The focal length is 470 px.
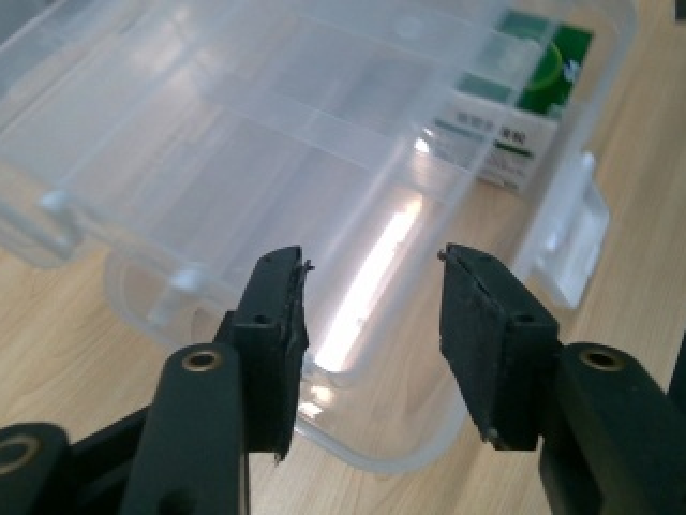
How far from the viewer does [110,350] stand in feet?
1.049

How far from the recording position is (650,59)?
387 mm

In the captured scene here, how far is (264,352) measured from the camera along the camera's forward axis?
7.5cm

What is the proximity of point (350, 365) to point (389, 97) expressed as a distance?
0.720 ft

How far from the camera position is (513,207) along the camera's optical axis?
13.62 inches

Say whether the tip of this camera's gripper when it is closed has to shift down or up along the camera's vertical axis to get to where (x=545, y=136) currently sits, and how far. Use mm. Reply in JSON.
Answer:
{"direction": "up", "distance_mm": 82}

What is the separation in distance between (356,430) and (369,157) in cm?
20.4

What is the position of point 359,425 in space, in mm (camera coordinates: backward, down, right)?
(-289, 104, 10)

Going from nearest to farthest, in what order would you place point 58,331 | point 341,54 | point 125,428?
point 125,428
point 58,331
point 341,54

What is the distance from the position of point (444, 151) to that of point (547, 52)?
0.092 metres

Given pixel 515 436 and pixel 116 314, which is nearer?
pixel 515 436

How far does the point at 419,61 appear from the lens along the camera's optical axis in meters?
0.387

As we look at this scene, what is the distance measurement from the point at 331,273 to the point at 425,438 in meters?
0.125

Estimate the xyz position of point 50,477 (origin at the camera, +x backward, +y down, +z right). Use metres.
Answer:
(-0.052, 0.025, -0.033)

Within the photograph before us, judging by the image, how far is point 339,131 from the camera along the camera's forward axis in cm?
38.3

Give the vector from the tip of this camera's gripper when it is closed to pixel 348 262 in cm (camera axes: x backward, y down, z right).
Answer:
(-22.3, -0.4, -0.2)

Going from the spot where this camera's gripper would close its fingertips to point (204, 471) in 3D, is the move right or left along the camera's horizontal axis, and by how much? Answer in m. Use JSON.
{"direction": "left", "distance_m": 0.021}

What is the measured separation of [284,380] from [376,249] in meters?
0.265

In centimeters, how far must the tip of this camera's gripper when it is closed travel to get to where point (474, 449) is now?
20.9

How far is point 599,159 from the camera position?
0.353 meters

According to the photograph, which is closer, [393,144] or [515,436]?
[515,436]

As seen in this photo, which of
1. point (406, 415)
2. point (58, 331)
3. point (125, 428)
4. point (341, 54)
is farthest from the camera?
point (341, 54)

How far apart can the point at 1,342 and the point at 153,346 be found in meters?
0.118

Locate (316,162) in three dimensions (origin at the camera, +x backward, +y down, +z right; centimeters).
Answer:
(-37.5, -7.7, -2.2)

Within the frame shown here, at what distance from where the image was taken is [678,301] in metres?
0.304

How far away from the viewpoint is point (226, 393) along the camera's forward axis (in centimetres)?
6.3
